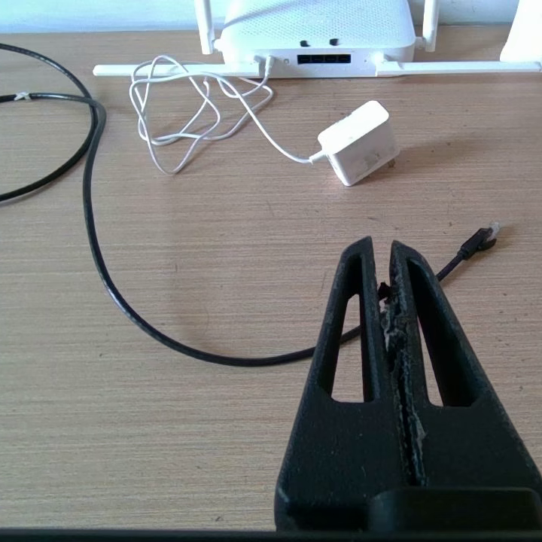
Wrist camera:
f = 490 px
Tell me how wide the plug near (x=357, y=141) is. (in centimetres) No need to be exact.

About 6 centimetres, judging by the image.

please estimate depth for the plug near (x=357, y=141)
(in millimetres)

The camera is 379 millimetres from the plug near (x=357, y=141).

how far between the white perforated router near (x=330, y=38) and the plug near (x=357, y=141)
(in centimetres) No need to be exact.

Roughly 19 centimetres in a straight line.

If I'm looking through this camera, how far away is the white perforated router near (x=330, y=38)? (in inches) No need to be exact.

Roughly 20 inches from the viewpoint.

